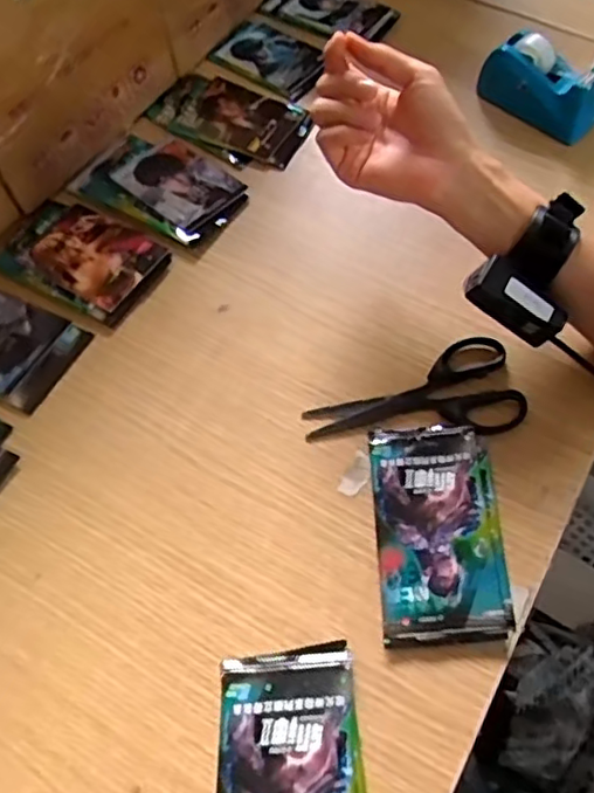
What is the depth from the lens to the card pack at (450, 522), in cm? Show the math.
Opposite edges: (432, 425), (449, 641)
Real size across the line of sight ≈ 13.7 cm
Apparent size = sqrt((449 - 432)^2 + (641 - 425)^2) = 217 px
Focal length ≈ 710 px
Distance from the camera = focal length * real size / apparent size = 710 * 13.7 / 217 = 44.8 cm
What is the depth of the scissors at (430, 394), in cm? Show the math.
Opposite edges: (302, 413), (527, 403)
Real size across the line of sight ≈ 16.1 cm
Apparent size = sqrt((527 - 302)^2 + (413 - 403)^2) = 225 px
Distance from the camera = focal length * real size / apparent size = 710 * 16.1 / 225 = 50.8 cm
